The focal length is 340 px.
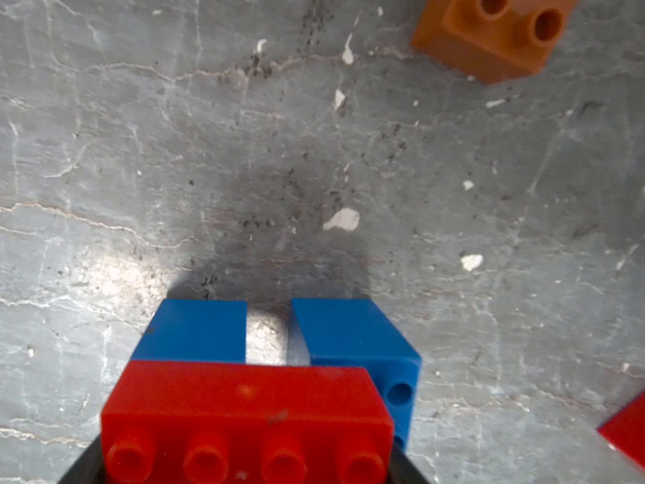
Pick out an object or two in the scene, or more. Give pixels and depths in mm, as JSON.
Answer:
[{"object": "long red brick", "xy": [246, 417], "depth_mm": 65}]

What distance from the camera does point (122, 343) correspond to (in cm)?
12.1

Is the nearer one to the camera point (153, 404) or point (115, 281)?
point (153, 404)

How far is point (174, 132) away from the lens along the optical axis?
0.355ft

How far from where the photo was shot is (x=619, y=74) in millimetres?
139

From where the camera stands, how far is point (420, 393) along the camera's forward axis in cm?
15.5

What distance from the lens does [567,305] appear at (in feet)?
0.522

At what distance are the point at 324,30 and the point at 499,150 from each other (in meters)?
0.072

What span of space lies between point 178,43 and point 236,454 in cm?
10.9

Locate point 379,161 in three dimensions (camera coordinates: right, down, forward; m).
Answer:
(0.018, -0.026, 0.127)

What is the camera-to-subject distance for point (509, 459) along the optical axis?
0.174 m

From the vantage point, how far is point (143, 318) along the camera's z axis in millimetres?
120

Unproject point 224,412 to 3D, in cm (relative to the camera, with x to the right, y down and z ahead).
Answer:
(-1.9, 3.1, 6.4)

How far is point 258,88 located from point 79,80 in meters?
0.058

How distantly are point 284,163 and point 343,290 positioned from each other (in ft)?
0.165

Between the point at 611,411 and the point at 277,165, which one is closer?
the point at 277,165

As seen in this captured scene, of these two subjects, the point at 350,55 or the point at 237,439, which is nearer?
the point at 237,439

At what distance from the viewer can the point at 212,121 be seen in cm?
11.0
